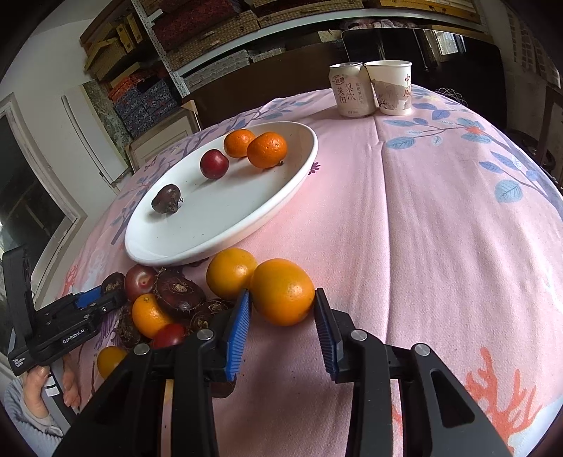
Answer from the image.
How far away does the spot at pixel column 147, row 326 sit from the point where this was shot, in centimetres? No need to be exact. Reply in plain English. The camera is separated from the spot at pixel column 147, row 326 by 13 cm.
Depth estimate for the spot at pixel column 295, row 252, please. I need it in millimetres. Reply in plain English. The z-distance from the camera to the spot at pixel column 295, row 252 is 161 mm.
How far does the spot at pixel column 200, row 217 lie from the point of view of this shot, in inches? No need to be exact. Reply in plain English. The depth of the spot at pixel column 200, row 217 is 9 in.
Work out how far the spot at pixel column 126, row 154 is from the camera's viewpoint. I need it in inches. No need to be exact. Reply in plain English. The estimated depth of the spot at pixel column 126, row 154 from the camera is 47 in.
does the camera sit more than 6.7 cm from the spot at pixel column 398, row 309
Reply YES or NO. YES.
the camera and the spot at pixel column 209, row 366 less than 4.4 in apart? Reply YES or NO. YES.
